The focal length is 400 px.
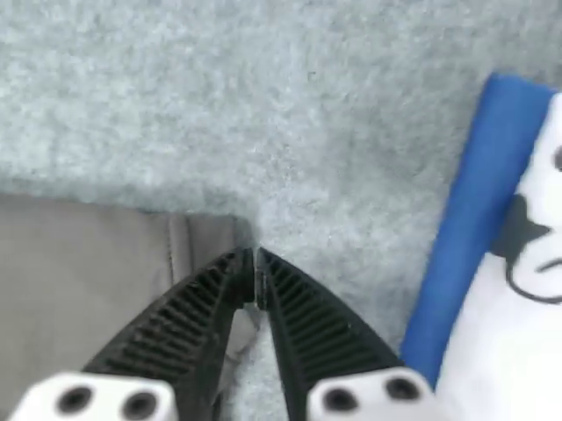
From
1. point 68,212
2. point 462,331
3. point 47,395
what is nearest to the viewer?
point 47,395

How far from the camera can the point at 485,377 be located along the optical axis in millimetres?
141

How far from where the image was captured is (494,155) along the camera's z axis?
0.136 metres

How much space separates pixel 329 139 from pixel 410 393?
98 mm

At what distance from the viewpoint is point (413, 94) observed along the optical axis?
14.6 cm

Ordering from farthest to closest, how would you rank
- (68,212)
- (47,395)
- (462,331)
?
(68,212) > (462,331) > (47,395)

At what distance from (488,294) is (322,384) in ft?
0.283

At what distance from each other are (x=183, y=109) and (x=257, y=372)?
0.126 meters

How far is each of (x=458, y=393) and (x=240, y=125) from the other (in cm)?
12.8

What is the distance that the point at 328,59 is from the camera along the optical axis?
143mm

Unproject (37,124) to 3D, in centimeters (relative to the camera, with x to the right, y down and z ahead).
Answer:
(-9.3, -3.2, 15.6)

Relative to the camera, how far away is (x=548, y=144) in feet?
0.388

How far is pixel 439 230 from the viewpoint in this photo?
15.9 cm

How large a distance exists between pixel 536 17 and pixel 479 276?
0.091 m

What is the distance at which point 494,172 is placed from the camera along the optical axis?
13.6 cm

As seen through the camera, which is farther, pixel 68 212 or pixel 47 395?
pixel 68 212

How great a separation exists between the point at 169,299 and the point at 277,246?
2.81 inches

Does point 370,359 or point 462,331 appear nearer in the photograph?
point 370,359

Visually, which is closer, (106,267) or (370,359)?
(370,359)

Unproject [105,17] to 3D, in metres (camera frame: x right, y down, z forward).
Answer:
(-0.060, -0.067, 0.142)

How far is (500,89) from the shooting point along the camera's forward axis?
13.5 cm

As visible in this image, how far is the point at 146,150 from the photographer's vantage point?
0.518ft

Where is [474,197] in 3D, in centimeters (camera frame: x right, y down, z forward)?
(7.0, -0.3, 14.2)
